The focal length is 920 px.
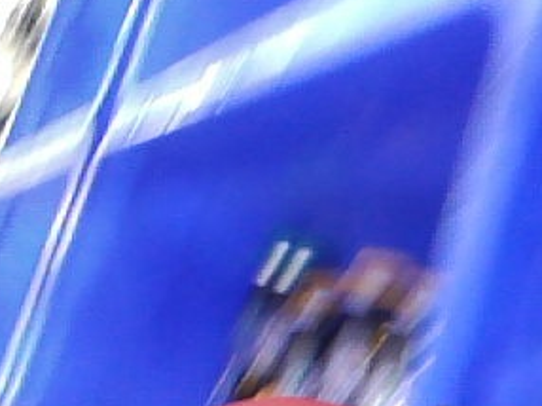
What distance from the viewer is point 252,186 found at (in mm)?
589

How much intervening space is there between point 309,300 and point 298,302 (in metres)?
0.014

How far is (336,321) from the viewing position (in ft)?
1.675

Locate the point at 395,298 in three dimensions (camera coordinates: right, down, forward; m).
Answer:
(0.064, 0.049, 0.475)

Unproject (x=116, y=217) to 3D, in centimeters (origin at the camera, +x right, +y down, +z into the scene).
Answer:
(-10.0, 0.9, 60.3)

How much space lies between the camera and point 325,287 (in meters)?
0.543

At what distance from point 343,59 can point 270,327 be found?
0.252 meters

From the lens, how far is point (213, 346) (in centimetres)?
61.7

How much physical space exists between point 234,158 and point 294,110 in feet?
0.367

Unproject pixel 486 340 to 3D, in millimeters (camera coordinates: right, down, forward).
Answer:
(51, 32, 218)

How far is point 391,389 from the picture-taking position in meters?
0.437

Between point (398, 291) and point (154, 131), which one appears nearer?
point (398, 291)

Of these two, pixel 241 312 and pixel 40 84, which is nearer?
pixel 241 312

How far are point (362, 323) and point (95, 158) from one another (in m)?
0.222

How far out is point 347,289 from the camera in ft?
1.700

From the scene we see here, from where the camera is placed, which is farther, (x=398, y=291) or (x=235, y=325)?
(x=235, y=325)

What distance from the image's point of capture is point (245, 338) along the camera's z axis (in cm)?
59.6

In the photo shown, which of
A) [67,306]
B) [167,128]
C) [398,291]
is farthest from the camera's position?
[67,306]

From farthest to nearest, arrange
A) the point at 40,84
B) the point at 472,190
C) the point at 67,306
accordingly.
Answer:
the point at 40,84, the point at 67,306, the point at 472,190

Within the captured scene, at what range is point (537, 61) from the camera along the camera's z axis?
232 mm

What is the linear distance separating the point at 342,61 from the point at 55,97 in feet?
2.247

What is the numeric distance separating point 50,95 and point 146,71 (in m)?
0.386

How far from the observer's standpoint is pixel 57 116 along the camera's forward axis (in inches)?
38.93
